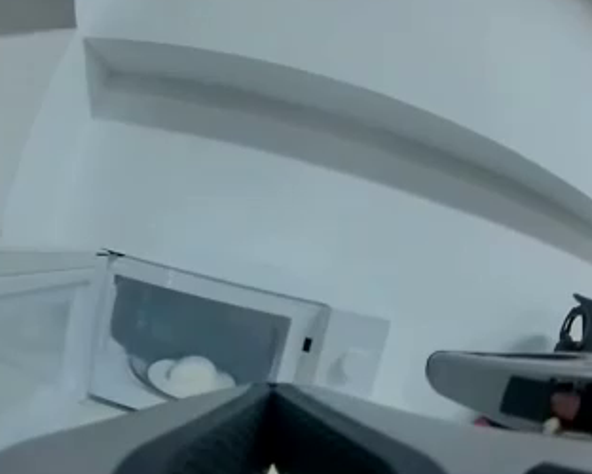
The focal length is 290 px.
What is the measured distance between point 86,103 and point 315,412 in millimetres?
875

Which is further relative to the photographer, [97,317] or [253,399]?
[97,317]

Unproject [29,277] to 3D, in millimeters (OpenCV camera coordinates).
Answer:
(-246, 37, 203)

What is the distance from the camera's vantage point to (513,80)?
2.226 feet

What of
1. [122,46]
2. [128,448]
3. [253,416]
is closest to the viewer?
[128,448]

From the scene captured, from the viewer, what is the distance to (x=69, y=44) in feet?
1.593

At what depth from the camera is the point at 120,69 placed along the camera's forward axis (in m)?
0.655

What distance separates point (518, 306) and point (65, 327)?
3.840 feet

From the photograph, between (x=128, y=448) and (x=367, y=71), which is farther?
(x=367, y=71)

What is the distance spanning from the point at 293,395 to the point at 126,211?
72.0 cm

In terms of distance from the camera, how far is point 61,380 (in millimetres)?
282

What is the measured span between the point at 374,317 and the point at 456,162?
65.7 centimetres

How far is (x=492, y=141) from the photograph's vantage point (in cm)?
65.9

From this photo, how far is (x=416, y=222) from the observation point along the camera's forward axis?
77.5 cm

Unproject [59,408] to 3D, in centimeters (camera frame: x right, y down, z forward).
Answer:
(-31.1, 22.9, 27.4)

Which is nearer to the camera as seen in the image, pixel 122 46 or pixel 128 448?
pixel 128 448

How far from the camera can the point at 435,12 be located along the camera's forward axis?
0.653 m

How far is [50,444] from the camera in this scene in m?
0.047

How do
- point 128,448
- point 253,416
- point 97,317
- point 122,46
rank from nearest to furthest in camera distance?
1. point 128,448
2. point 253,416
3. point 97,317
4. point 122,46

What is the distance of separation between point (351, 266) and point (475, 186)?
48.2 cm

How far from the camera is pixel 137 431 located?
2.45 inches

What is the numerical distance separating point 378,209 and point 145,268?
59.2cm

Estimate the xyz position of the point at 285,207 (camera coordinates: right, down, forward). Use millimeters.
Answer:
(-26, -75, 721)
